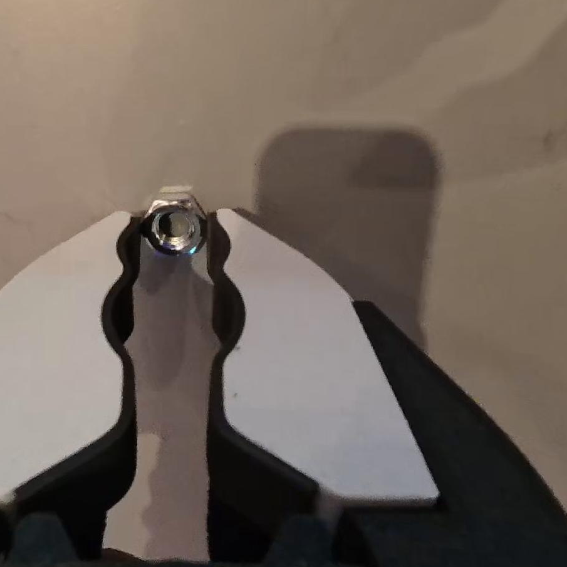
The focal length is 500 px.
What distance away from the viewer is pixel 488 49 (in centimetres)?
13.8

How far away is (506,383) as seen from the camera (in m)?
0.186

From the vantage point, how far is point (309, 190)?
146 millimetres

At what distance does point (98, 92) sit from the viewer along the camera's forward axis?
0.404 feet

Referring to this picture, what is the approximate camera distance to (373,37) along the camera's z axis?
13.1cm

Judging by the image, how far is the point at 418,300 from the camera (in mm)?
168

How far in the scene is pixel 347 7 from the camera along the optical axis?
0.127 m
